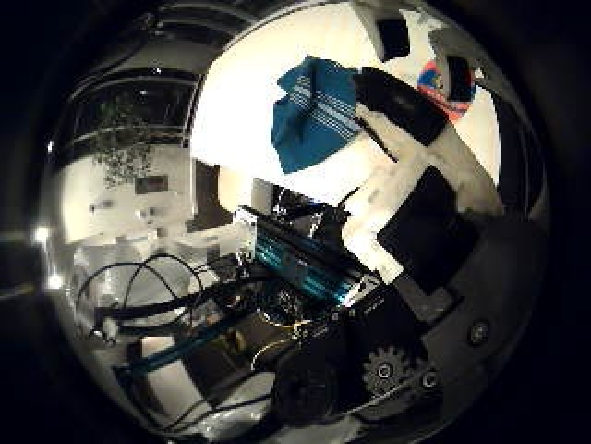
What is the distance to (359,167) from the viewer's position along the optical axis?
1.006 ft

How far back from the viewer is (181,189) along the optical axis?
9.056 feet

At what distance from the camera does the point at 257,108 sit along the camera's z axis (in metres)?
0.451

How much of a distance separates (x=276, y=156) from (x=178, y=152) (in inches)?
136.26

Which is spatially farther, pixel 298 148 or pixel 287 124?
pixel 298 148

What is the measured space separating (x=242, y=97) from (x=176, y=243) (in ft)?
2.163

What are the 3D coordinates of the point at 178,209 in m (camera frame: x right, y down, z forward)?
(-2.796, -0.218, 2.834)

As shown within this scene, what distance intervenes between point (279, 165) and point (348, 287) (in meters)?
0.409

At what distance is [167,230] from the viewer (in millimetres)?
2948

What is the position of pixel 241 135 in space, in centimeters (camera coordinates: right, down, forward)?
(-22.4, -35.9, 53.5)

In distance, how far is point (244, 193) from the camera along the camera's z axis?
115.9 cm

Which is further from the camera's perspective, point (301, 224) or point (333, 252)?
point (301, 224)

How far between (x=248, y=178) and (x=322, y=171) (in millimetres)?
885

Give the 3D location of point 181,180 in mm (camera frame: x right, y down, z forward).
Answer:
(-2599, -904, 2695)

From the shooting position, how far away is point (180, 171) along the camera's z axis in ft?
8.488

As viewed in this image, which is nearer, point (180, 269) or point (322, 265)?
point (180, 269)

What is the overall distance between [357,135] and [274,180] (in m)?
0.289

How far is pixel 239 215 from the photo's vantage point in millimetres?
509

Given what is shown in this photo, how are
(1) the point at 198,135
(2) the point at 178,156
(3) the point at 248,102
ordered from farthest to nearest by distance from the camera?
(2) the point at 178,156, (1) the point at 198,135, (3) the point at 248,102

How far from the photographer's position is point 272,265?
1.499ft

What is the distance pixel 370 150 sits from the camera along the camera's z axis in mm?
282

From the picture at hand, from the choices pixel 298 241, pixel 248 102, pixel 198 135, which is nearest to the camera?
pixel 298 241

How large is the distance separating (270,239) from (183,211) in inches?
145.01
